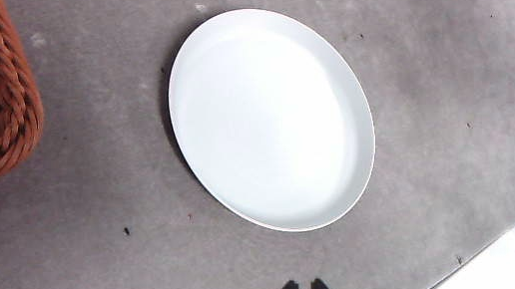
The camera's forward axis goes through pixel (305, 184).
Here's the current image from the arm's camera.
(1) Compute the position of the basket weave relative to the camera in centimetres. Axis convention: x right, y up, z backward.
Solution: (-14.3, 3.6, -22.1)
